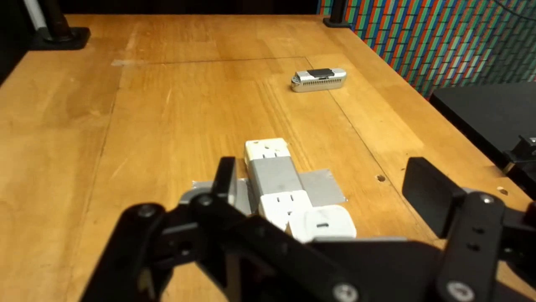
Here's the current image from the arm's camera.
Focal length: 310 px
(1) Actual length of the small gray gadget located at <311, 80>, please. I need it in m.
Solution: 0.087 m
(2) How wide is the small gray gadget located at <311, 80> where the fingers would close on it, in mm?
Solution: 30 mm
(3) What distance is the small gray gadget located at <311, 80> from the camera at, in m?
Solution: 0.455 m
